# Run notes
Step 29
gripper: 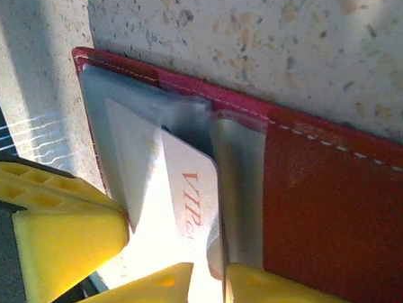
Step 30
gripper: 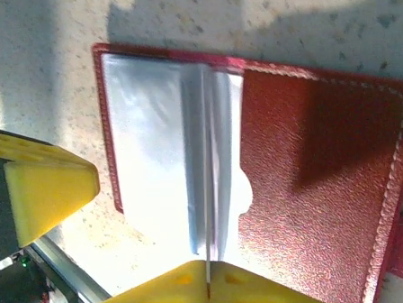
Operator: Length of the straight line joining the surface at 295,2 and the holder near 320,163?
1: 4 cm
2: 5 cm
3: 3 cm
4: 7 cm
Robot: 2: 5 cm
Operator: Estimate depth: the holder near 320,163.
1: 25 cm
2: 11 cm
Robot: 2: 11 cm
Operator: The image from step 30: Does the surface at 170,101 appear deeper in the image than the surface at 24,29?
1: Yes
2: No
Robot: 2: No
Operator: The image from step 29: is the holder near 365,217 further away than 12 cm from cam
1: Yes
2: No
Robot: 2: No
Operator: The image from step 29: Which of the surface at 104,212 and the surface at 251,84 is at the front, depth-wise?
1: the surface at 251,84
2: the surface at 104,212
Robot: 1: the surface at 251,84
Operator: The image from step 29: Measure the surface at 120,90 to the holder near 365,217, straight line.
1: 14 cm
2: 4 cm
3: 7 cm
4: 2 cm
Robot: 3: 7 cm
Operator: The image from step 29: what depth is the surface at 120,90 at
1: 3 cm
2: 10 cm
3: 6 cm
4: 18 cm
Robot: 2: 10 cm
